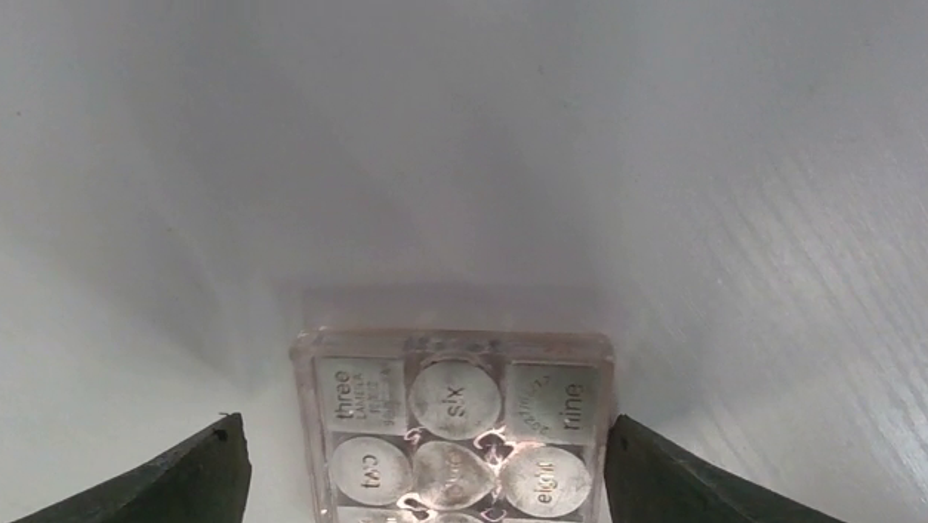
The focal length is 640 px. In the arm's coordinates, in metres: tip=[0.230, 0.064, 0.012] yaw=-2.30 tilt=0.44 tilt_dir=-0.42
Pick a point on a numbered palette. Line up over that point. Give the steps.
Numbered palette: pixel (456, 420)
Going straight down, the gripper lands at: (426, 426)
Error right in the image ~ 0.007 m
Error up in the image ~ 0.004 m
Image right, in the arm's axes = (cos(yaw), sin(yaw)) = (cos(-2.30), sin(-2.30)) = (-0.666, -0.746)
Image up, in the arm's axes = (-sin(yaw), cos(yaw)) = (0.746, -0.666)
Move = error right * image right + error up * image up = 0.007 * (-0.666, -0.746) + 0.004 * (0.746, -0.666) = (-0.002, -0.008) m
Goal = tip + move = (0.230, 0.064) + (-0.002, -0.008) = (0.228, 0.056) m
Length of the move = sqrt((-0.002)**2 + (-0.008)**2) = 0.008 m
Already lined up (within 0.02 m)? 0.008 < 0.02, so yes
